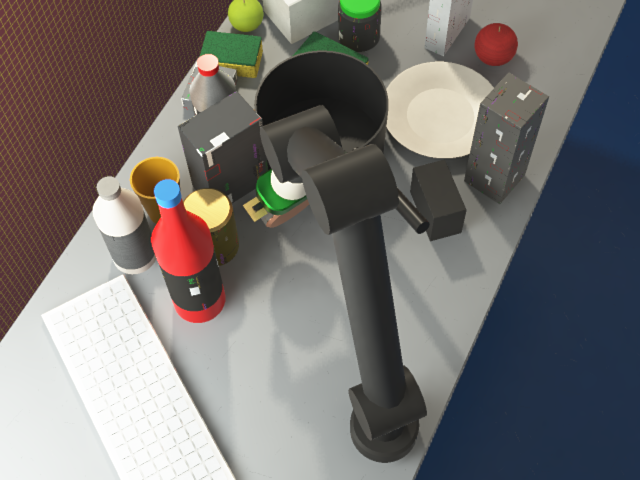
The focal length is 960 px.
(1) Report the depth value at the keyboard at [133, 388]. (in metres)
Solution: 1.32
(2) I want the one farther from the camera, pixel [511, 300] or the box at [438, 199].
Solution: pixel [511, 300]
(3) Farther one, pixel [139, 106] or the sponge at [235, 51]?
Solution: pixel [139, 106]
